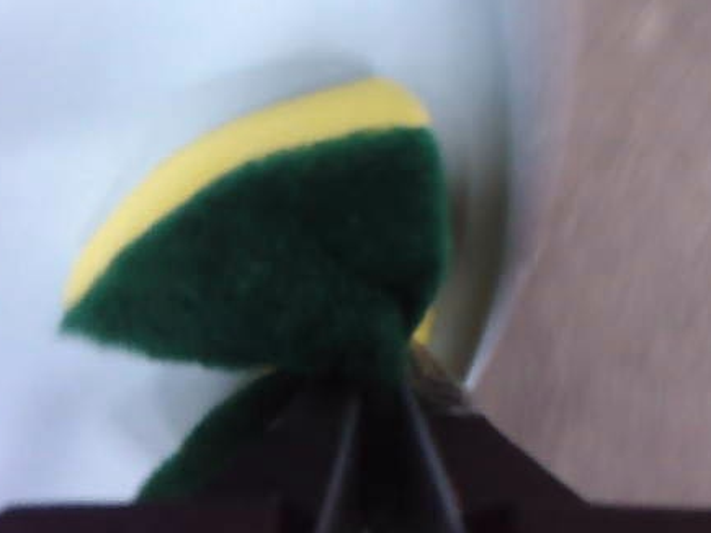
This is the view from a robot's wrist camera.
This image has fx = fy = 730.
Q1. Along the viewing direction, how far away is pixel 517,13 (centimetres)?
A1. I'd estimate 34.3 cm.

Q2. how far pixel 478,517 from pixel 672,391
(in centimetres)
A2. Roughly 29.4 cm in a straight line.

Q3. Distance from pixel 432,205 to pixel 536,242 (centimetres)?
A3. About 16.9 cm, straight-line.

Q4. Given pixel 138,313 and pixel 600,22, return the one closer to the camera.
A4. Should be pixel 138,313.

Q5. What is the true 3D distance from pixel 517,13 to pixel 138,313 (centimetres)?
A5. I get 24.5 cm.

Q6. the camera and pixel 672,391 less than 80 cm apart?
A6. Yes

